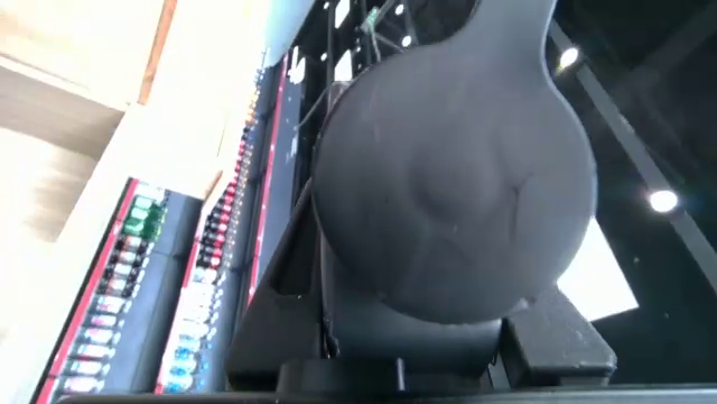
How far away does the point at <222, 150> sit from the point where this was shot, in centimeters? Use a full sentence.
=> From where the picture was taken, the point at <222, 150> is about 79.3 centimeters away.
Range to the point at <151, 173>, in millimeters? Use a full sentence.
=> The depth of the point at <151, 173> is 731 millimeters.
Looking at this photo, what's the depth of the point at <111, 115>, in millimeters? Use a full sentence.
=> The estimated depth of the point at <111, 115> from the camera is 602 millimeters.
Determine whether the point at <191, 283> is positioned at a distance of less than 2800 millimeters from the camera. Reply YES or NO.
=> YES
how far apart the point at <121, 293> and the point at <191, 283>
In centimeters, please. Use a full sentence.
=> The actual distance between the point at <121, 293> and the point at <191, 283> is close to 38.3 centimeters.
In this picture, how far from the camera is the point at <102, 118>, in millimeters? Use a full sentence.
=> The estimated depth of the point at <102, 118> from the camera is 606 millimeters.
